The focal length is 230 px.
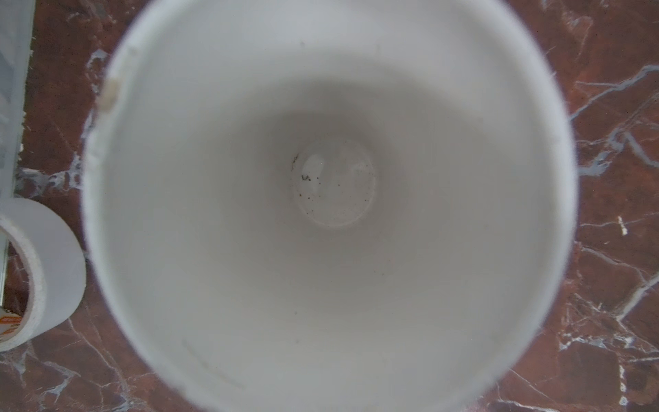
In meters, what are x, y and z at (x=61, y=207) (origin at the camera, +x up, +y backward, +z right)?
(-0.001, -0.162, -0.188)

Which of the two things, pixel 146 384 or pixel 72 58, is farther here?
pixel 146 384

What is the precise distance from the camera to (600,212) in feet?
0.471

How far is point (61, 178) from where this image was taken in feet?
0.526

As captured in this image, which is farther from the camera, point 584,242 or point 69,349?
point 69,349

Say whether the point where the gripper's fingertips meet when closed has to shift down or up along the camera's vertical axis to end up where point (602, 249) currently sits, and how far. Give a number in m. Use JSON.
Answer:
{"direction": "up", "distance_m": 0.025}

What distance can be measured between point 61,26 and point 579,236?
0.356 meters

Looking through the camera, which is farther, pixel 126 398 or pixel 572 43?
pixel 126 398

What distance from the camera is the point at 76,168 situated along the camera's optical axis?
0.159 m

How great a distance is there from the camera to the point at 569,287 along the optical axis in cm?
15.0

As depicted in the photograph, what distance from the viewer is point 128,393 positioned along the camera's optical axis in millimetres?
176

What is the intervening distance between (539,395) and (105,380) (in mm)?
315

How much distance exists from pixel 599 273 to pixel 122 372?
1.111 ft

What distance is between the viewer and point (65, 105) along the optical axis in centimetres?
15.5

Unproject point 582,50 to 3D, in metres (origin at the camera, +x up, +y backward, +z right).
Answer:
(0.085, -0.135, 0.149)

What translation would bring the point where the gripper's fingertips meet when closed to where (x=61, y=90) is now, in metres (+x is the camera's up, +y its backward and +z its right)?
(0.122, -0.060, -0.178)

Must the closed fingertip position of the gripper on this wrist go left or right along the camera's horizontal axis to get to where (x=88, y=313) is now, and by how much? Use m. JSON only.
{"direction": "left", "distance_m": 0.177}

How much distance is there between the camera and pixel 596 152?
140 mm

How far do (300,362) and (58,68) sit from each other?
0.230 metres

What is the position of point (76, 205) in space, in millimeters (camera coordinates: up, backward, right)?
(0, -162, -177)

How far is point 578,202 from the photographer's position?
0.144 m

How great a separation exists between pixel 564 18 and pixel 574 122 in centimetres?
5.6

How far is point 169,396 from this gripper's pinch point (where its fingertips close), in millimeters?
166

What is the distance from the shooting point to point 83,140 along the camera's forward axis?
15.7 cm

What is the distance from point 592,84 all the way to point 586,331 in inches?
5.75
